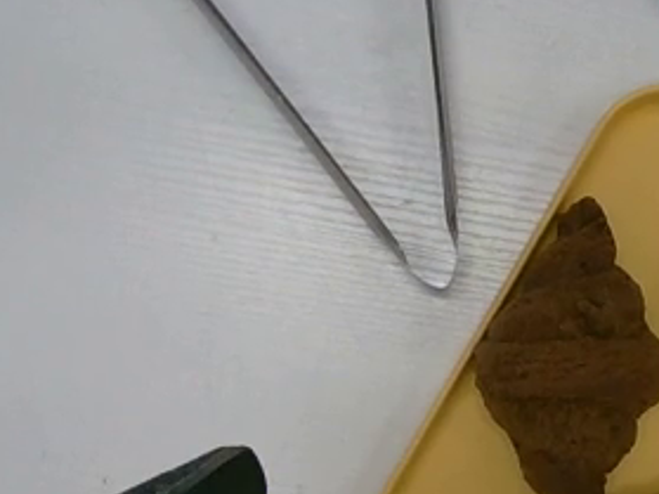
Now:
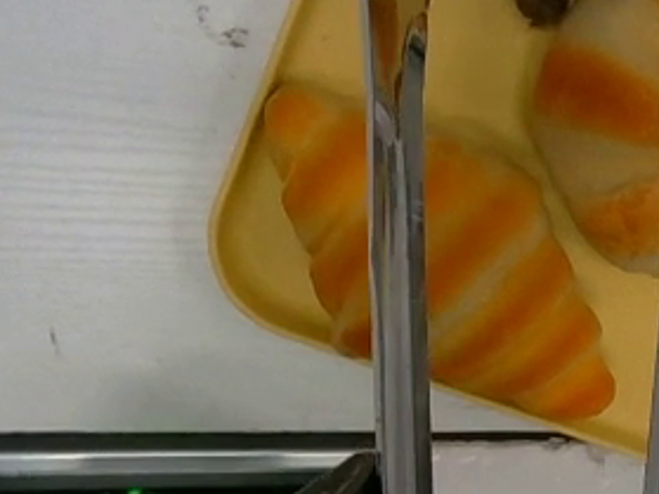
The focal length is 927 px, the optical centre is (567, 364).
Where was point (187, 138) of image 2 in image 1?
out of view
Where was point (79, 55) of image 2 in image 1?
out of view
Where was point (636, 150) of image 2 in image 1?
out of view
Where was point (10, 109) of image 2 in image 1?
out of view
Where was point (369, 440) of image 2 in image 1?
out of view
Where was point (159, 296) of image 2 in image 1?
out of view
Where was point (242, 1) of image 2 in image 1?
out of view
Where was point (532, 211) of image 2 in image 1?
out of view
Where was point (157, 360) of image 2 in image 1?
out of view
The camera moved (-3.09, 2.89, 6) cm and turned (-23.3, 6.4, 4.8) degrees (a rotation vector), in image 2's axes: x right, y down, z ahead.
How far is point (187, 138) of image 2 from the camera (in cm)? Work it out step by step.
In image 1: out of view, so can't triangulate
Depth ~ 29.2 cm
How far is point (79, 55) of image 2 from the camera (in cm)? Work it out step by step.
In image 1: out of view, so can't triangulate
Depth ~ 27.6 cm
